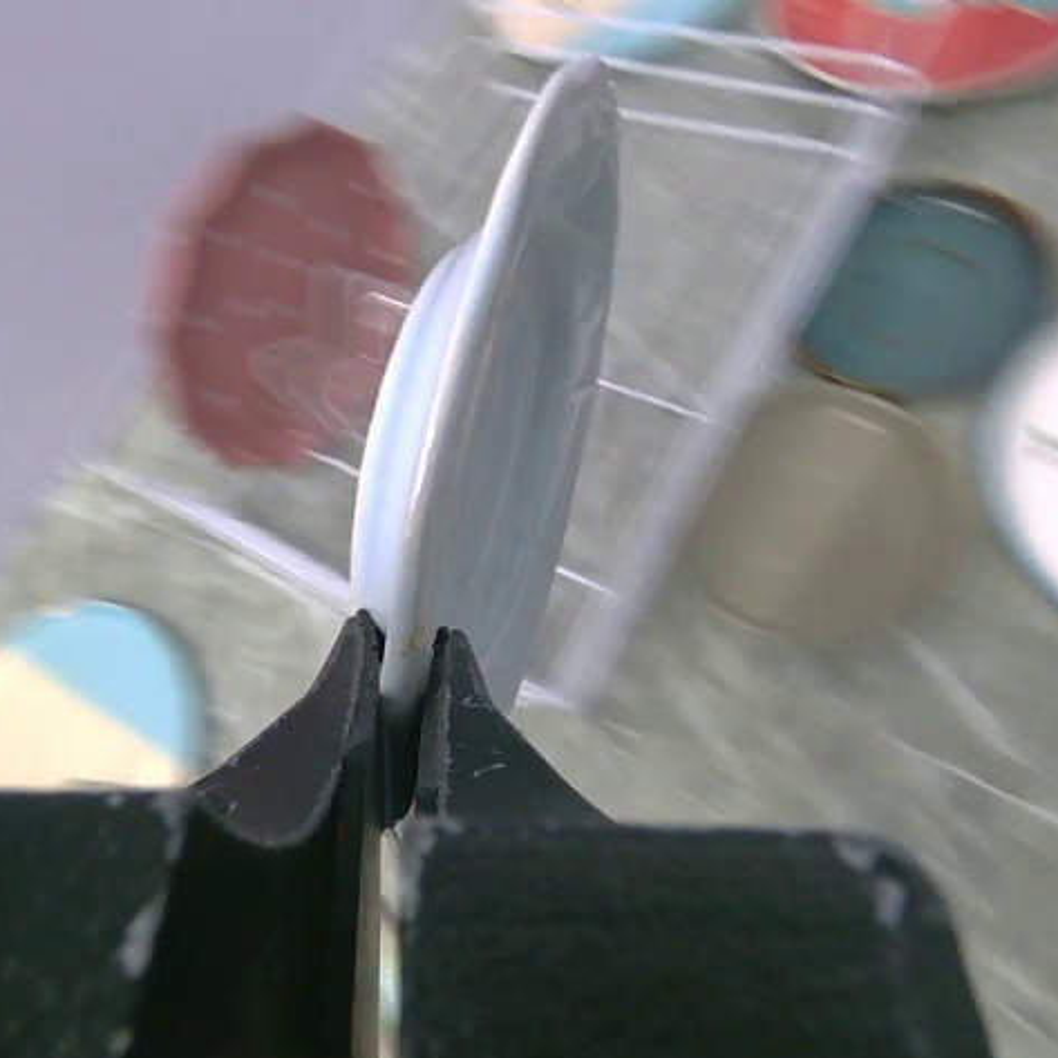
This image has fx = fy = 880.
the speckled plate at (945, 280) real width (cm):
10.4
est. length of the pink dotted plate at (289, 229) (cm):
19.1
the speckled plate at (945, 280)/the dish rack at (752, 166) closer to camera:
speckled plate
